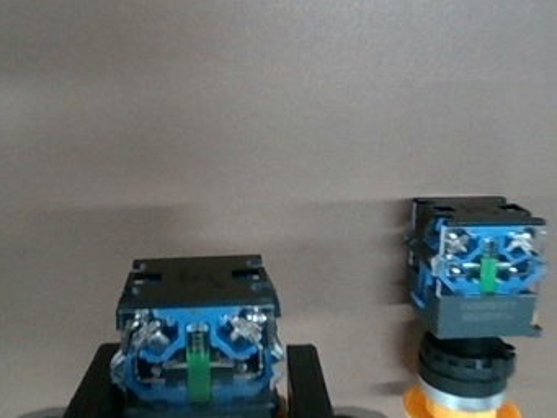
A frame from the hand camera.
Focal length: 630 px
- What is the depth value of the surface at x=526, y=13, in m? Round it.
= 0.20
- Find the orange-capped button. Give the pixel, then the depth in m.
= x=474, y=299, 0.20m
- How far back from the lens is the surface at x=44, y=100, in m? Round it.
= 0.19
